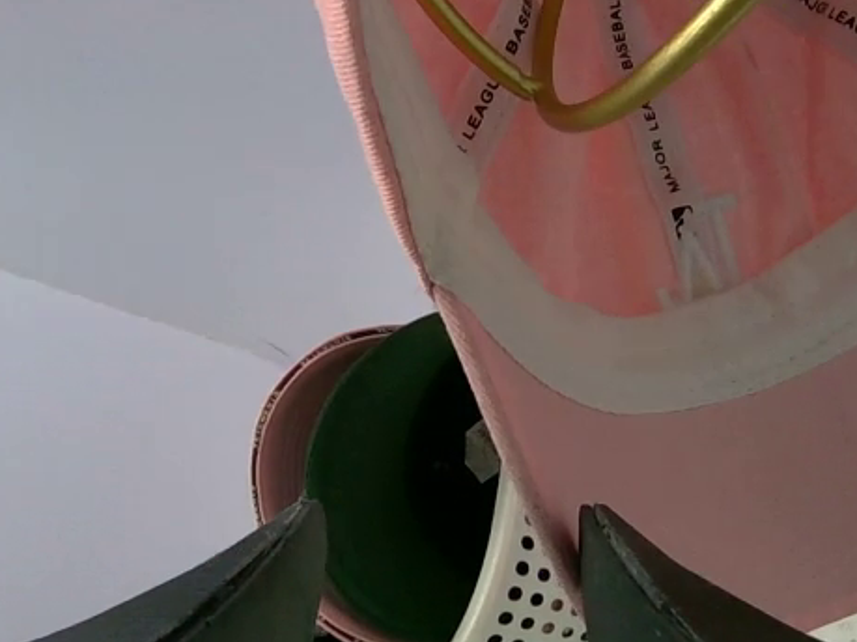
Which way should the camera pan to bring the pink hat at column 758, row 314 to the middle of the frame: right or left? Right
If I add a logo on one half, which half keeps it off the pink hat at column 758, row 314, right or left? Left
